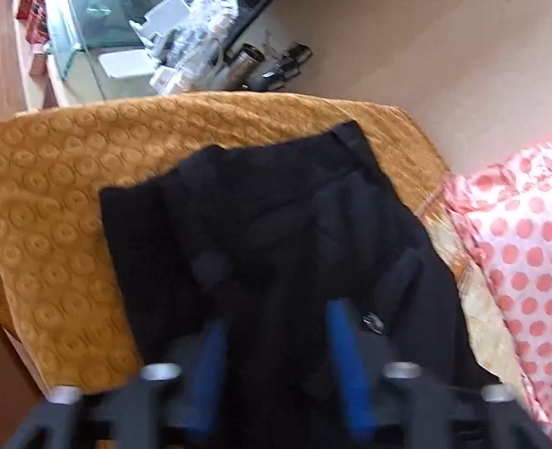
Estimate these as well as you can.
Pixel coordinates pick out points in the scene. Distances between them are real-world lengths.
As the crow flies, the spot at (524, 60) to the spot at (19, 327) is 66 cm.
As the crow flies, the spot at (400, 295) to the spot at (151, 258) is 13 cm.
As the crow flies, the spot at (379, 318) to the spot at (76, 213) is 15 cm.
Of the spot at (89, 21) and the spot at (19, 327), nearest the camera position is the spot at (19, 327).
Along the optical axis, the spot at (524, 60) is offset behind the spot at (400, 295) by 22 cm.
